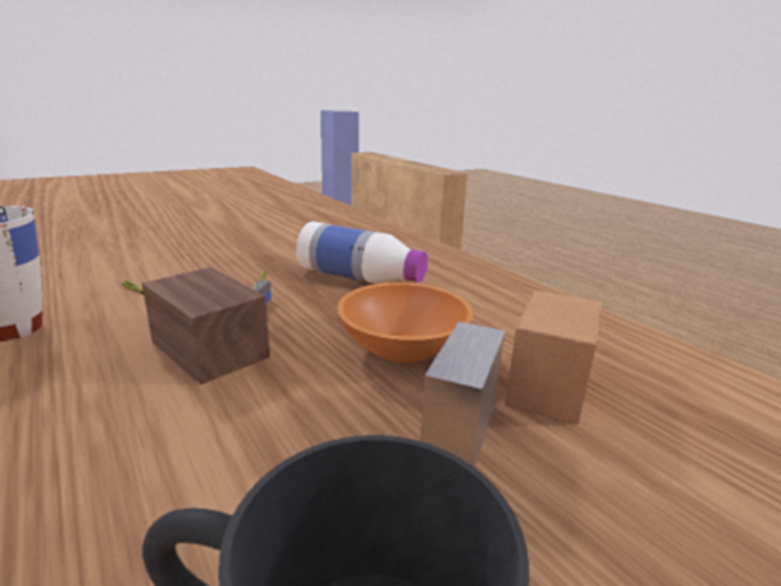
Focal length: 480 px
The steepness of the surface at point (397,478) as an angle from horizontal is 86°.
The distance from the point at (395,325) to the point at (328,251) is 131 millimetres.
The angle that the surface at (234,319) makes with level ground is 90°.
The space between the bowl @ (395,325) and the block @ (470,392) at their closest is 16 millimetres.
